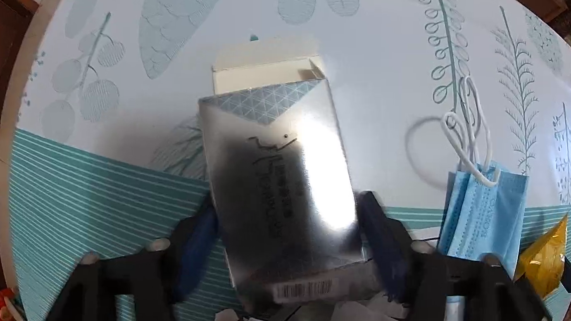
The real width of the silver box is roughly 0.059 metres.
The depth of the blue face mask seen at (484, 214) is 0.108 metres.
The actual distance between the blue face mask seen at (484, 214) and the silver box seen at (278, 169) is close to 0.122 metres.
